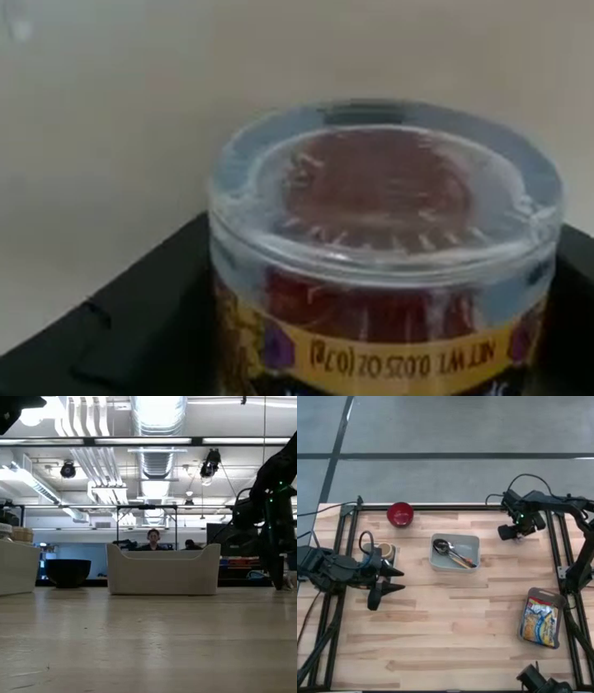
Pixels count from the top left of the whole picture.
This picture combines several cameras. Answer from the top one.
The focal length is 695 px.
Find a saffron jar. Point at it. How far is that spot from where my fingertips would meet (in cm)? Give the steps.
Where the fingertips would meet: pixel (378, 246), depth ≈ 10.9 cm
Saffron jar: pixel (385, 304), depth ≈ 6.8 cm
Ahead = object depth - fingertip depth = 6.8 - 10.9 = -4.1 cm
Right of the fingertips ≈ -0.3 cm
Down from the fingertips ≈ -0.1 cm
Straight-line distance = √(ahead² + right² + down²) = √((-4.1)² + (-0.3)² + (-0.1)²) = 4.1 cm
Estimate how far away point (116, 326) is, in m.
0.07
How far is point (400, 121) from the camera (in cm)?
9.3
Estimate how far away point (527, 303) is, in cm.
7.3
